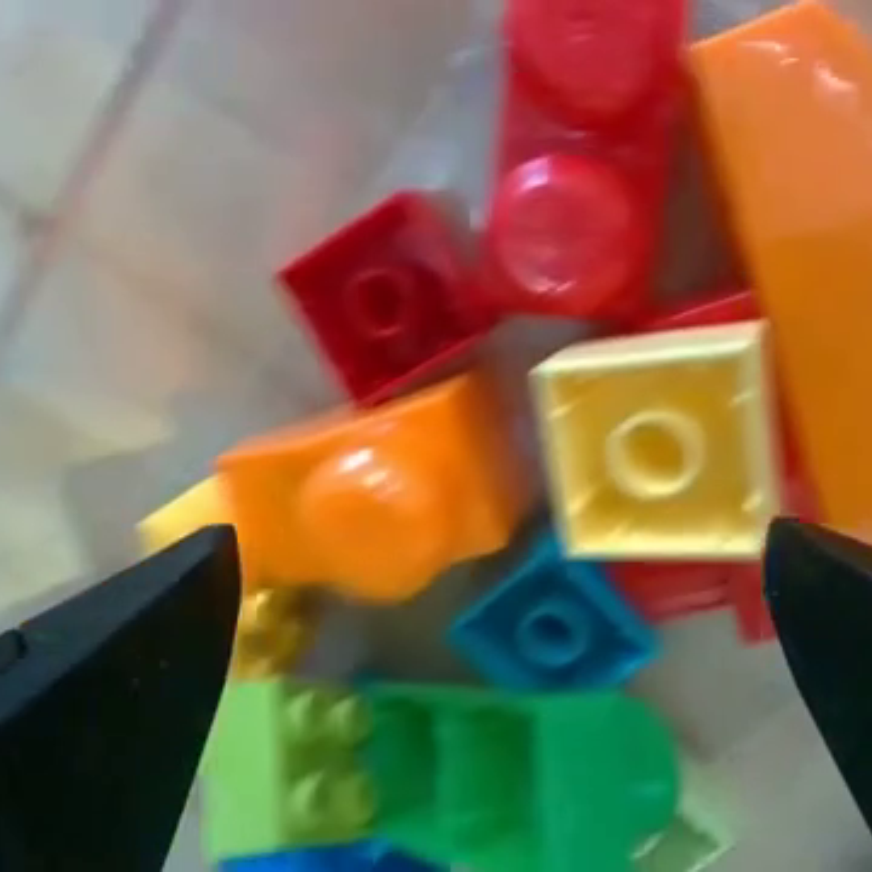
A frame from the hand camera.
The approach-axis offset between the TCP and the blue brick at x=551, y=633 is 45 mm.
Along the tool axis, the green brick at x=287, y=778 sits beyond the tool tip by 23 mm.
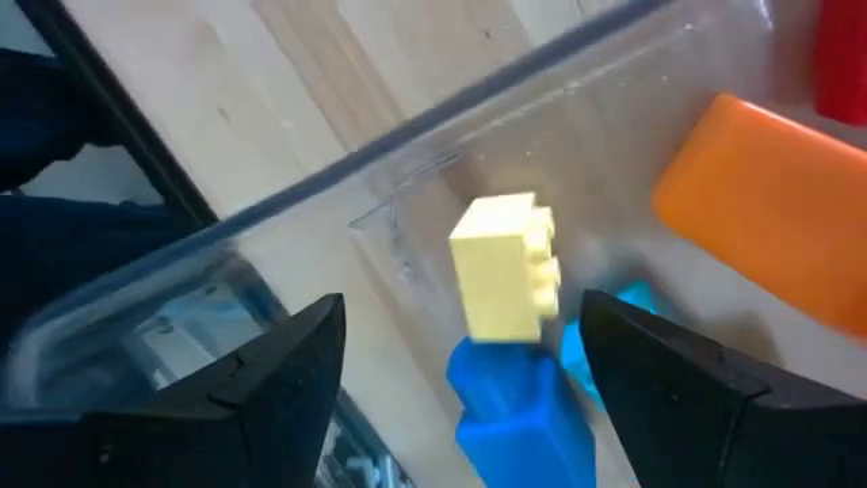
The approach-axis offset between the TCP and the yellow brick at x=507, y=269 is 8 mm.
